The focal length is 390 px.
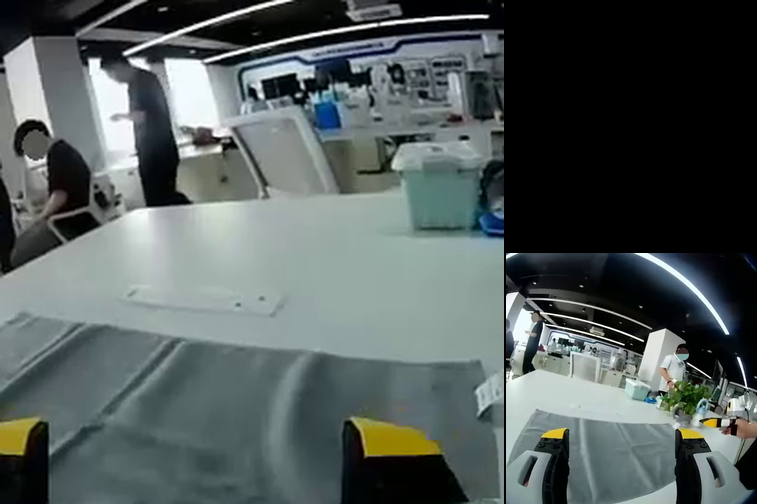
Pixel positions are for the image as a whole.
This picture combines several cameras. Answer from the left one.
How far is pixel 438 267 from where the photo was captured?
1.737ft

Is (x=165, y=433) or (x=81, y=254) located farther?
(x=81, y=254)

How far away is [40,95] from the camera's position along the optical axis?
373.0 cm

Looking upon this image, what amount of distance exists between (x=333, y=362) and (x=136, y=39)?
595.3 cm

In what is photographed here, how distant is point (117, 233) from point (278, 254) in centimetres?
55.7

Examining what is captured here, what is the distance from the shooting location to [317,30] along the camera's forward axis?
227.35 inches

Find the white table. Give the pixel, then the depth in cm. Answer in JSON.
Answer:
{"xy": [346, 265], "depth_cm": 59.4}

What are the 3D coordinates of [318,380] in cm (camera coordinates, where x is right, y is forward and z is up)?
(6.6, 35.2, -12.1)

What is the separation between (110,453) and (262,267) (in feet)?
1.34

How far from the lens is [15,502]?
0.176 ft

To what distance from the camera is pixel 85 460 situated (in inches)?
10.74

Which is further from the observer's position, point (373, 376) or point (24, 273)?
point (24, 273)

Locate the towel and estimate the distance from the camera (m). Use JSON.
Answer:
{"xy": [201, 466], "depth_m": 0.268}

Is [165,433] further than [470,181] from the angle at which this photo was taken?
No

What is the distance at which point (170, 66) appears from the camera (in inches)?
219.61

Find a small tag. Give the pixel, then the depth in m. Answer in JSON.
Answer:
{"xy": [495, 389], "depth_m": 0.283}

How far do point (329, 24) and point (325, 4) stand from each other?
0.60m

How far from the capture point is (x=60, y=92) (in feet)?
12.82

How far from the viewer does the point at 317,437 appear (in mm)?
284

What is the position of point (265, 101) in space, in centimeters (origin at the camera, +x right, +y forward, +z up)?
(27.4, 576.0, 234.6)
